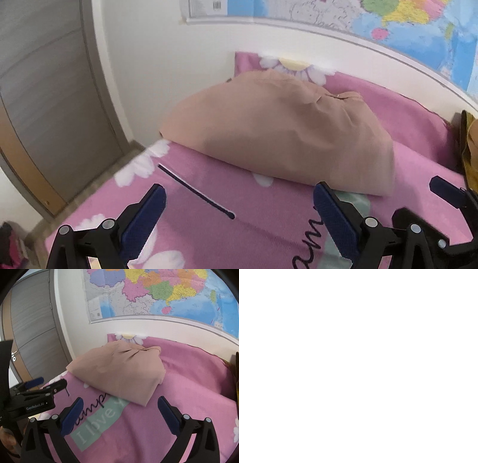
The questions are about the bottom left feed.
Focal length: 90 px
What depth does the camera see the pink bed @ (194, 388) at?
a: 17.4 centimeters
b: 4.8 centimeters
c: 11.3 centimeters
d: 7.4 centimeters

a

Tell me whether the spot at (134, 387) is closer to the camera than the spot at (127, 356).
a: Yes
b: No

a

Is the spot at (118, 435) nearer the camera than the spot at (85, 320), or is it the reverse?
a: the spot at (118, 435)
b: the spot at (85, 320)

a

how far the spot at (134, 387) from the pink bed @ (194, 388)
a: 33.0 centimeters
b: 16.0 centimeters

b

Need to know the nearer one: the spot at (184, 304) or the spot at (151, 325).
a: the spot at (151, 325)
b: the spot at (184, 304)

b

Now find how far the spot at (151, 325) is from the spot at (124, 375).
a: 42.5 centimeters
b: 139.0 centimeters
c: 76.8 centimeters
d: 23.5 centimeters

d

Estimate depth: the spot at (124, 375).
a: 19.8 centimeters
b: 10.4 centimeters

a

